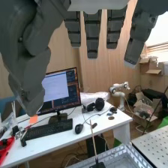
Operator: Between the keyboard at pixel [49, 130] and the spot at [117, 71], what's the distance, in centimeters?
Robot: It's about 239.2 cm.
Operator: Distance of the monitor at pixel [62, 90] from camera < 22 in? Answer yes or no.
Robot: No.
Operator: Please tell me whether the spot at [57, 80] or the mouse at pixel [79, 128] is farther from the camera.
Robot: My answer is the spot at [57, 80].
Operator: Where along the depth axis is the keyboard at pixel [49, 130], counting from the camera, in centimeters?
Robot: 91.8 cm or so.
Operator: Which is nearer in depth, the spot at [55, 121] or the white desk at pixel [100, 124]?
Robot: The white desk at pixel [100, 124] is closer.
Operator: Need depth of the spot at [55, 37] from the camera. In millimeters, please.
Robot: 2545 mm, roughly.
